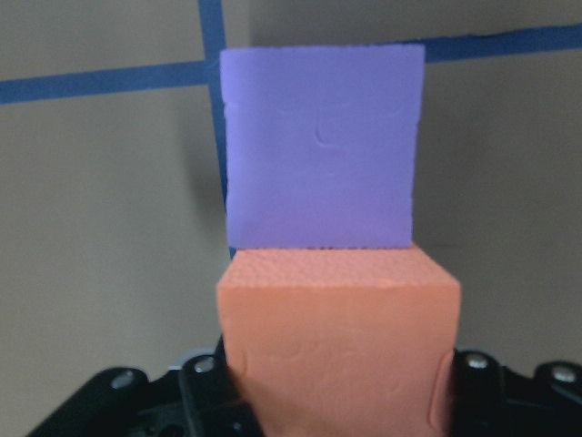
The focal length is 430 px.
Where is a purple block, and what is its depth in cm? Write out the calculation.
Pixel: (323, 147)
Edges: (227, 147), (416, 146)
Size in the image = sqrt((416 - 227)^2 + (147 - 146)^2) = 189 px
True size: about 5.6 cm
Distance = focal length * true size / size in the image = 430 * 5.6 / 189 = 12.7 cm
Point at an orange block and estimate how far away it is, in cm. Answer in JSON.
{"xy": [336, 338], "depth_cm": 10.3}
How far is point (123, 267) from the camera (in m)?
0.208
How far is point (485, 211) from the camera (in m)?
0.192
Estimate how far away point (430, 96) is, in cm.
18.1
